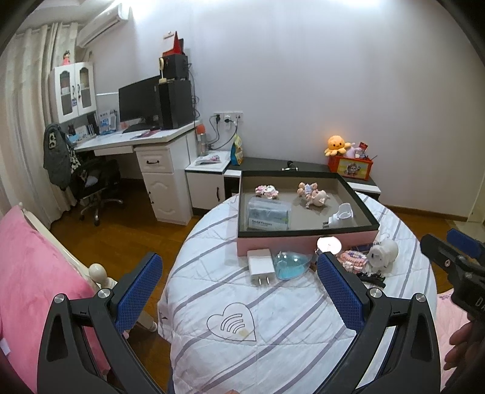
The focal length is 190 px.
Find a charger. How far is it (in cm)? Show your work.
Location: (260, 260)
Edge pixels: (249, 269), (273, 265)
Apparent span = √((273 - 249)² + (269 - 265)²) = 24 px
Real span ≈ 3.8 cm
Depth = focal length · real span / apparent span = 190 · 3.8 / 24 = 30.1 cm
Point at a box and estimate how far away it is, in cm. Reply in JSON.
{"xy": [302, 233], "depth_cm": 29.2}
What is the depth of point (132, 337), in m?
0.679
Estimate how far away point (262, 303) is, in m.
0.240
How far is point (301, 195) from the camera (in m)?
0.442
